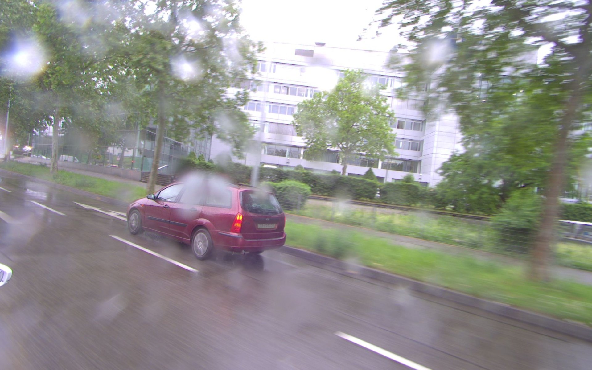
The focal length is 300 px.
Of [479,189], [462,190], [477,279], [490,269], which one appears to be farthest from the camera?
[462,190]

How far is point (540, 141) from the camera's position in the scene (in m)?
10.4

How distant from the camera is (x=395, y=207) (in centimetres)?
2565

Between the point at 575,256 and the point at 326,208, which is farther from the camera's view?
the point at 326,208

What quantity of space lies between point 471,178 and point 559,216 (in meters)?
13.1

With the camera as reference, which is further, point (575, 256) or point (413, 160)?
point (413, 160)

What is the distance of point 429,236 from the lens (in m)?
14.9

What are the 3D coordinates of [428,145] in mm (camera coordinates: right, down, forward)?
(23180, -8092, 53983)

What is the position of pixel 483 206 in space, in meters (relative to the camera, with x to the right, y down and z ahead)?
(13.58, 0.93, 22.22)

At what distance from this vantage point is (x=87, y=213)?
974 centimetres

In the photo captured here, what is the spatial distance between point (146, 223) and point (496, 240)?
1429cm

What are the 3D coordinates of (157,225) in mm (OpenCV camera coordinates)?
(-3096, 691, 6742)

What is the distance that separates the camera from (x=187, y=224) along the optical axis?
242 inches

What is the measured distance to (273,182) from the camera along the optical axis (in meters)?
26.4

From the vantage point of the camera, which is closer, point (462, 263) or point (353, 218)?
point (462, 263)

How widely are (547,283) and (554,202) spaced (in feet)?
5.41

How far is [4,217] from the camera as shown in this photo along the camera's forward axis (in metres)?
7.21

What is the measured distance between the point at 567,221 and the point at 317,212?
65.2 ft

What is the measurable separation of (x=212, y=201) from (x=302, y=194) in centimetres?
1511

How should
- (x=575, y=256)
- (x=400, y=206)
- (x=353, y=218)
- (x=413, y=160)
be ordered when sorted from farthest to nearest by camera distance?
(x=413, y=160) > (x=400, y=206) > (x=353, y=218) > (x=575, y=256)

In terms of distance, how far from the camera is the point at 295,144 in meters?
57.5

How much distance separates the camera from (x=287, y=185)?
21007 millimetres

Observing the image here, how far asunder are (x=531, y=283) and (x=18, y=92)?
37.8 metres
